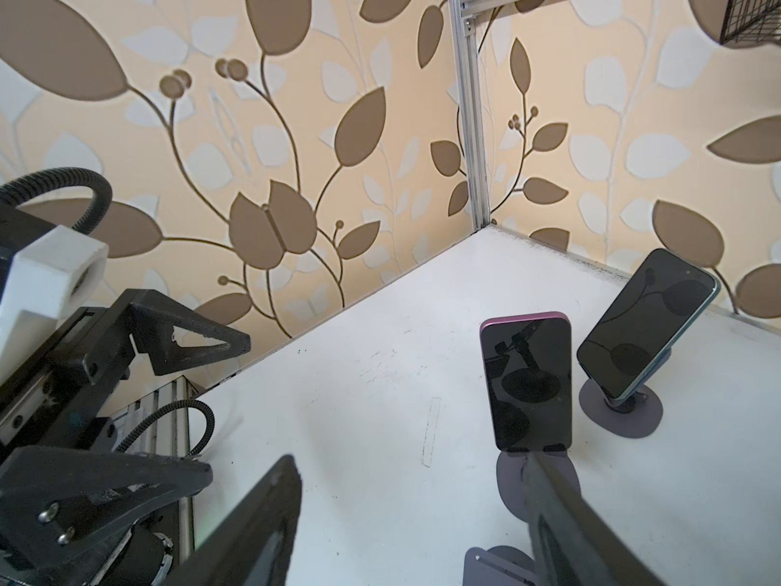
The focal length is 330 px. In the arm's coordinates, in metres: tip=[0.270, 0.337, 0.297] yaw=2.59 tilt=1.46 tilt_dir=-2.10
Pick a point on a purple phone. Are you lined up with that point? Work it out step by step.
Purple phone: pixel (528, 381)
Where the gripper would land if lowered straight down: below the image
Error right in the image ≈ 0.077 m
Error up in the image ≈ 0.145 m
Image right, in the arm's axes = (cos(yaw), sin(yaw)) = (cos(2.59), sin(2.59)) = (-0.852, 0.524)
Image up, in the arm's axes = (-sin(yaw), cos(yaw)) = (-0.524, -0.852)
Move = error right * image right + error up * image up = 0.077 * (-0.852, 0.524) + 0.145 * (-0.524, -0.852) = (-0.142, -0.083) m
Goal = tip + move = (0.270, 0.337) + (-0.142, -0.083) = (0.128, 0.254) m
Distance to move = sqrt((-0.142)^2 + (-0.083)^2) = 0.164 m
Lined up (within 0.02 m)? 0.164 >= 0.02, so no
